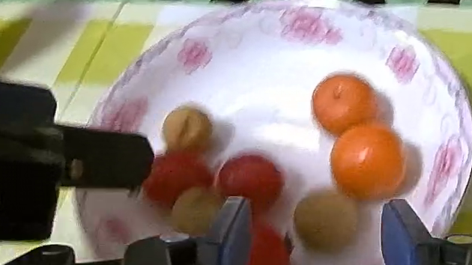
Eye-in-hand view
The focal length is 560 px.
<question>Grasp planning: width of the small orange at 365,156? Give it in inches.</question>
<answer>Approx. 1.2 in.</answer>
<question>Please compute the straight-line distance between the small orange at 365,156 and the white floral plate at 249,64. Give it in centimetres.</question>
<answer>Approx. 10.5 cm.</answer>
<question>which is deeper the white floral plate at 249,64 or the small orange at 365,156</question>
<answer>The white floral plate.</answer>
